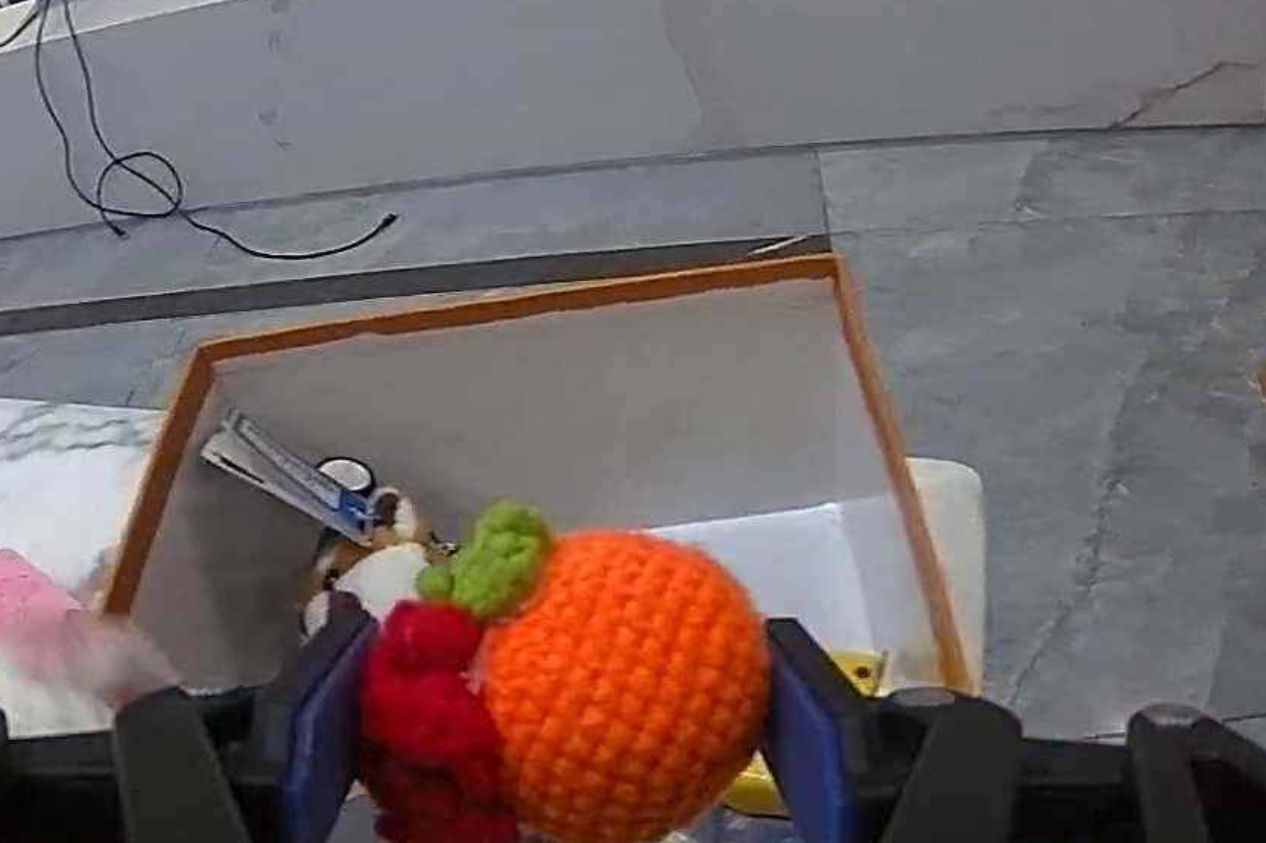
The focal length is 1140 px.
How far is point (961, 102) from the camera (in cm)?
127.4
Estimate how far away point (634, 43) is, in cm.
127.6
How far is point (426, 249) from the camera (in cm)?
131.2
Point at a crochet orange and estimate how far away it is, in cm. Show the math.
Location: (628, 681)
Edges: (482, 691), (768, 691)
Size in the image = 768 - 482 = 286 px
Physical size: about 2.9 cm
Depth = focal length * physical size / size in the image = 1140 * 2.9 / 286 = 11.6 cm
